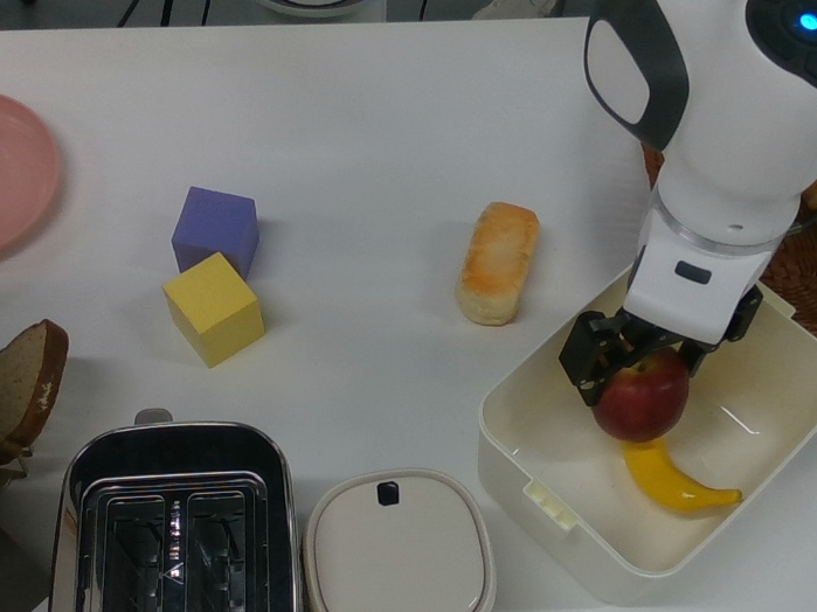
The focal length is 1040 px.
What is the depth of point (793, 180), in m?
0.588
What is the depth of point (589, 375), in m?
0.792
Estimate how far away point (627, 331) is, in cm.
74.9
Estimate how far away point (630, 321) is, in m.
0.750
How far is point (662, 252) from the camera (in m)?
0.648
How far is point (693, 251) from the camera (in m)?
0.645
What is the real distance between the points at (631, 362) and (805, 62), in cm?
27.9
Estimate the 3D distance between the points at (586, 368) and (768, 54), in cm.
28.0
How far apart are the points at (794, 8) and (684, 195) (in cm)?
12.1
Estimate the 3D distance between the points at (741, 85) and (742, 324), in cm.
27.6
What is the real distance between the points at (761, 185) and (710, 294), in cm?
7.6
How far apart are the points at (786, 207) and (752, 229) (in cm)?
2.3
